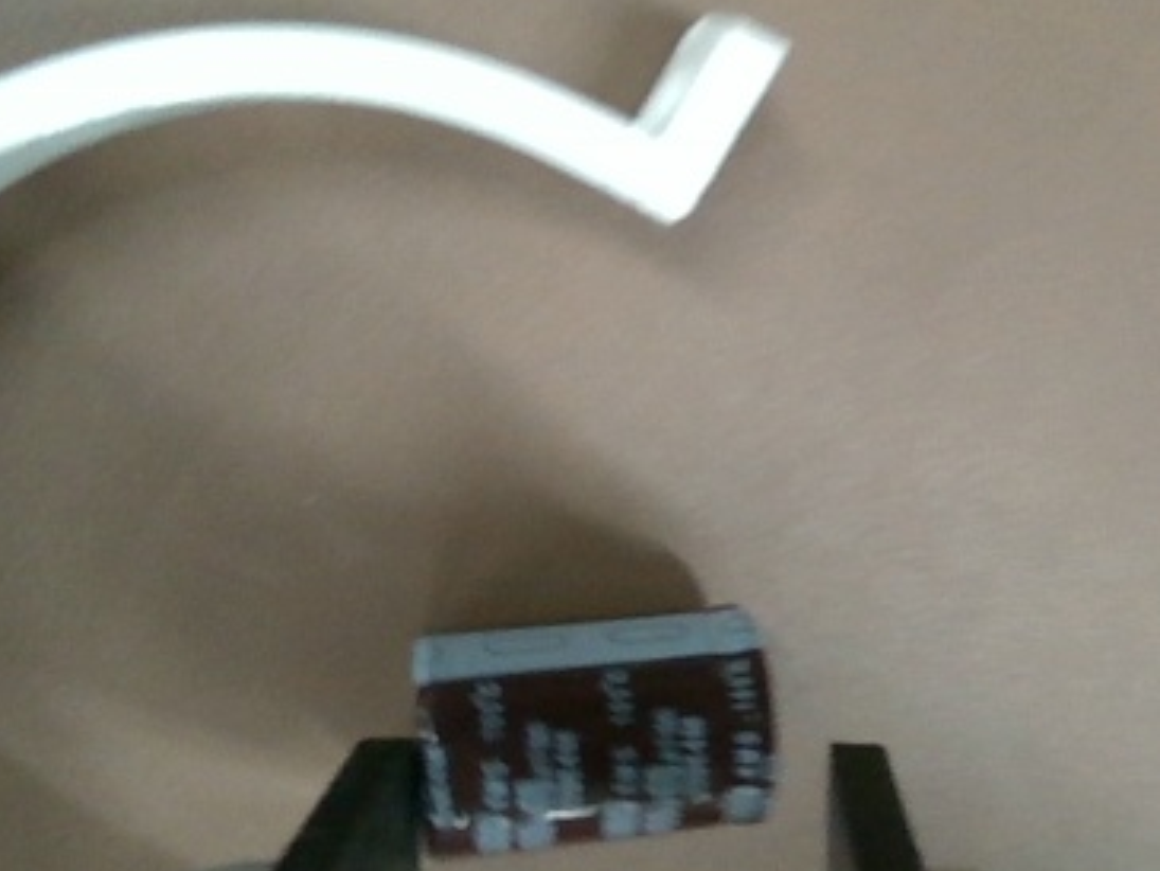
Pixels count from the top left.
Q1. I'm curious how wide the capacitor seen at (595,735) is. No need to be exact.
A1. Approx. 3 cm.

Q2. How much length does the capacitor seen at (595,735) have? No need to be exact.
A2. Approx. 4 cm.

